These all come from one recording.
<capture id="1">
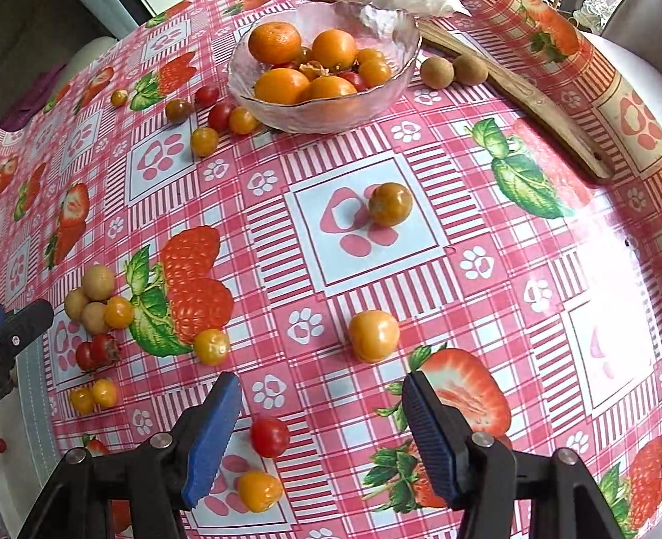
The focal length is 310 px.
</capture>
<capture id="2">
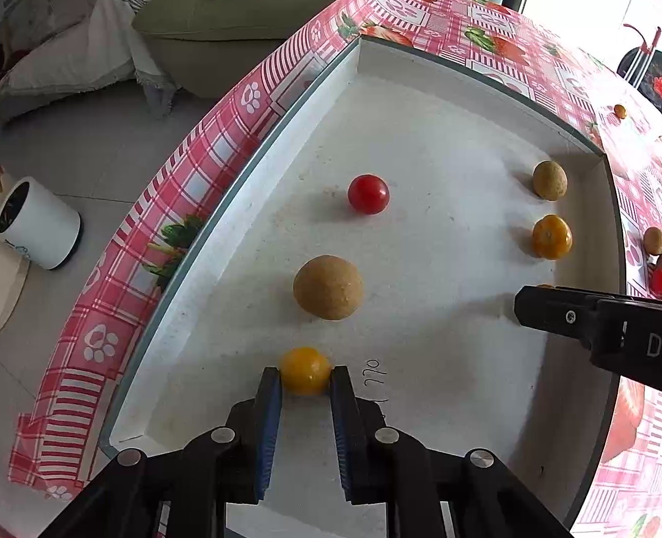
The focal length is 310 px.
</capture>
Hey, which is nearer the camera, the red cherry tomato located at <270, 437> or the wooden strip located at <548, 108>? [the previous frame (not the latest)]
The red cherry tomato.
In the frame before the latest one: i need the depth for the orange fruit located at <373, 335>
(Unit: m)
About 0.137 meters.
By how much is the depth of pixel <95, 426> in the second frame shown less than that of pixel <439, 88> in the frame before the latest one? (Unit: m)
0.088 meters.
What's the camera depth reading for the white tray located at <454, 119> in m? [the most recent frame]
About 0.193 meters.
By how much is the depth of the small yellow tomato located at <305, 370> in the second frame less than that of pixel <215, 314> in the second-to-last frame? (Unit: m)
0.061 meters.
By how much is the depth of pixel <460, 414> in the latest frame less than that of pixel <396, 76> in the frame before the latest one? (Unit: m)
0.022 meters.
